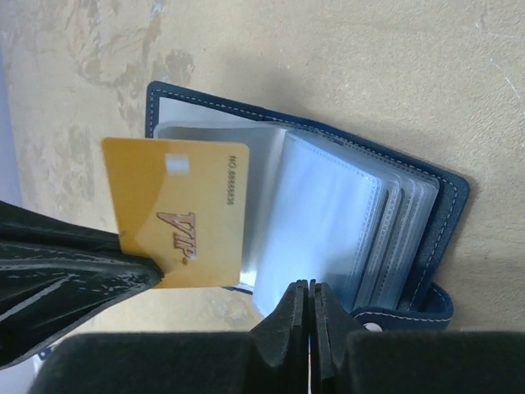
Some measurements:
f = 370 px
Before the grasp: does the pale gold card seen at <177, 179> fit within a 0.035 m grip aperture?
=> no
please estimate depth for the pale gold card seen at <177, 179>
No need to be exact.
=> Close to 0.15 m.
